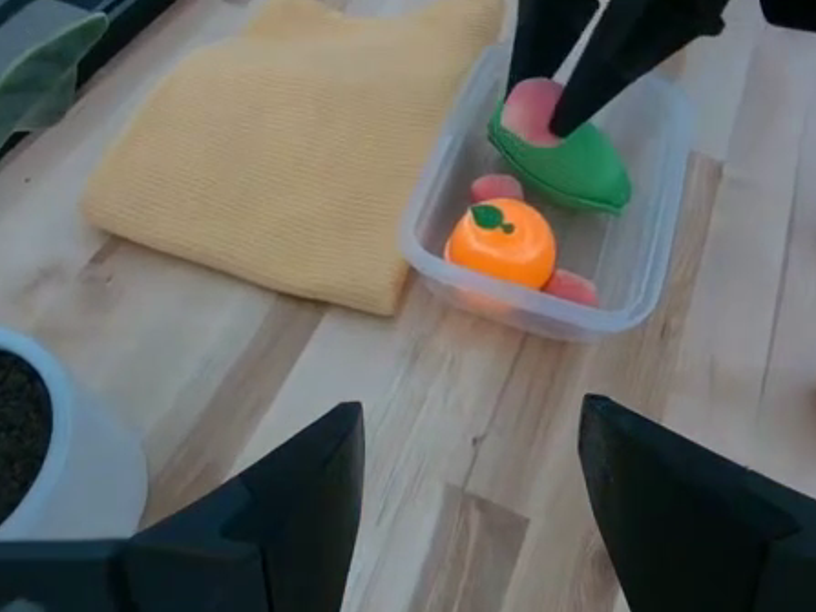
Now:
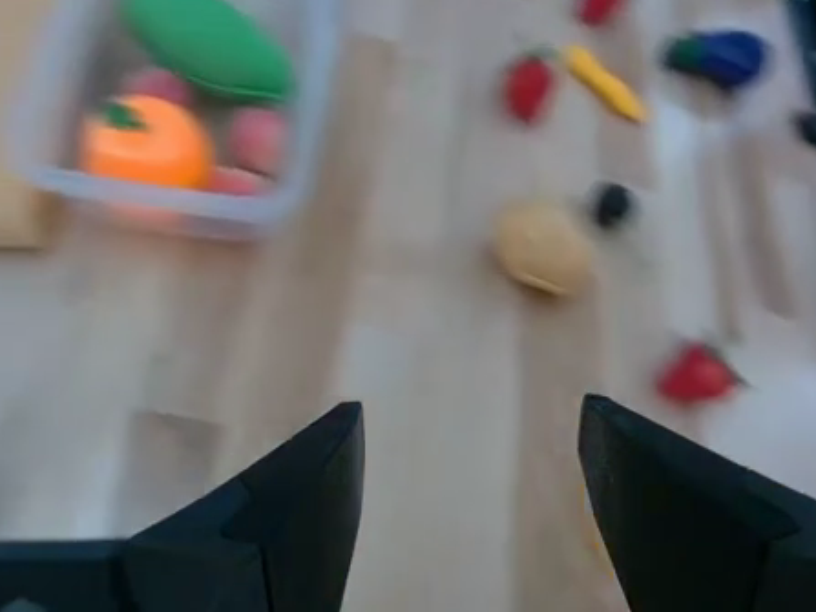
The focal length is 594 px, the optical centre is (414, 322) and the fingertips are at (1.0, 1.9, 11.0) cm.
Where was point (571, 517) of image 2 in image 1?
out of view
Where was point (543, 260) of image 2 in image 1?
out of view
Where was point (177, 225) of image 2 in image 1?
[510, 317]
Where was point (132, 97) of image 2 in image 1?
[499, 201]
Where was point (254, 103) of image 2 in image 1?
[595, 214]
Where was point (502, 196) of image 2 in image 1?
out of view
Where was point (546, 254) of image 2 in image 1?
out of view
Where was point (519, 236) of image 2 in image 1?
out of view
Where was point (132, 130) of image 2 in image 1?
[496, 230]
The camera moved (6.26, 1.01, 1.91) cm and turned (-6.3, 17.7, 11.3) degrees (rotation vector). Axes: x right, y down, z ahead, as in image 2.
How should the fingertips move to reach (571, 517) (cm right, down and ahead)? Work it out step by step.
Match in image 1: out of view, so can't triangulate
Depth ≈ 27.1 cm
Right of the camera = (x - centre x) × depth / focal length = (571 - 414) × 27.1 / 594 = 7.2 cm
Down from the camera = (y - centre y) × depth / focal length = (517 - 322) × 27.1 / 594 = 8.9 cm
Offset = (right, down, depth) - fingertips = (7.2, 8.9, 27.1) - (1.0, 1.9, 11.0) = (6.2, 7.0, 16.1) cm
Would the fingertips close on that exact spot? no
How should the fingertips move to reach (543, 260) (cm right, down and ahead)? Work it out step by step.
Match in image 1: out of view, so can't triangulate
Depth ≈ 29.3 cm
Right of the camera = (x - centre x) × depth / focal length = (543 - 414) × 29.3 / 594 = 6.4 cm
Down from the camera = (y - centre y) × depth / focal length = (260 - 322) × 29.3 / 594 = -3.1 cm
Offset = (right, down, depth) - fingertips = (6.4, -3.1, 29.3) - (1.0, 1.9, 11.0) = (5.4, -5.0, 18.3) cm
Would the fingertips close on that exact spot? no
